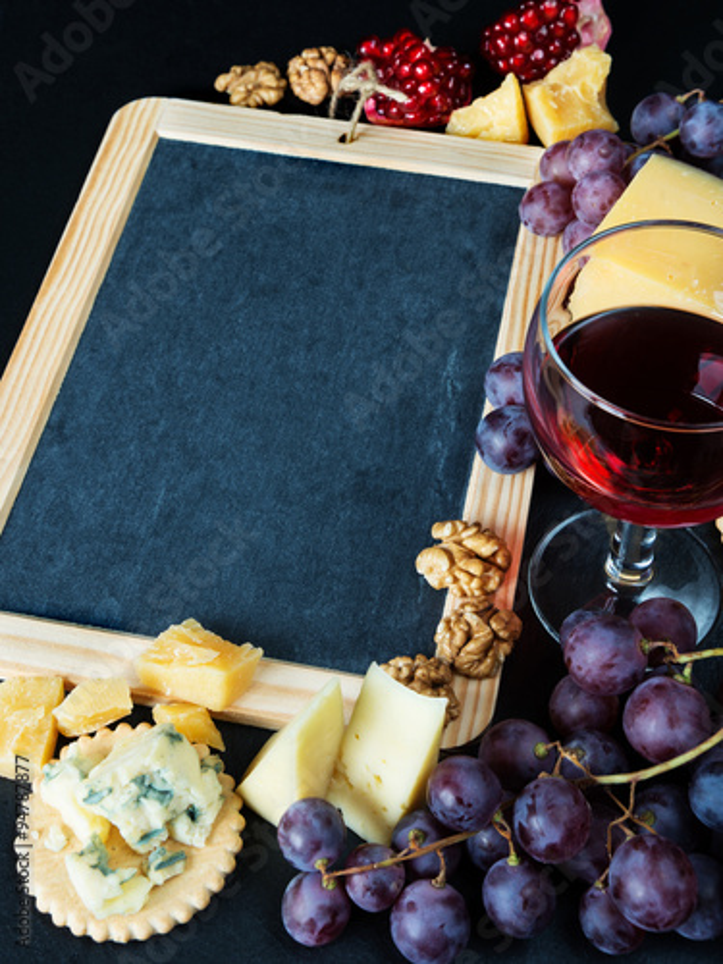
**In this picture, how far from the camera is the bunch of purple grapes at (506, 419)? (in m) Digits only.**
0.65

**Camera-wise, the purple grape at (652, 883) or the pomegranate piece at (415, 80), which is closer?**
purple grape

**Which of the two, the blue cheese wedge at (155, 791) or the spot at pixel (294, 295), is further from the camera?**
spot at pixel (294, 295)

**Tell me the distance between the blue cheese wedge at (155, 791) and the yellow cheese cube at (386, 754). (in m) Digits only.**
0.08

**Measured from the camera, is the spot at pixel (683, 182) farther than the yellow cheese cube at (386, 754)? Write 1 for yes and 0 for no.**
1

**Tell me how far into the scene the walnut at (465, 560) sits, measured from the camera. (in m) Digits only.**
0.63

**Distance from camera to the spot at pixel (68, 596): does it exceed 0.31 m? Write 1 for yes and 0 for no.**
1

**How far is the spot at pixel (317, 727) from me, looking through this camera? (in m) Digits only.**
0.58

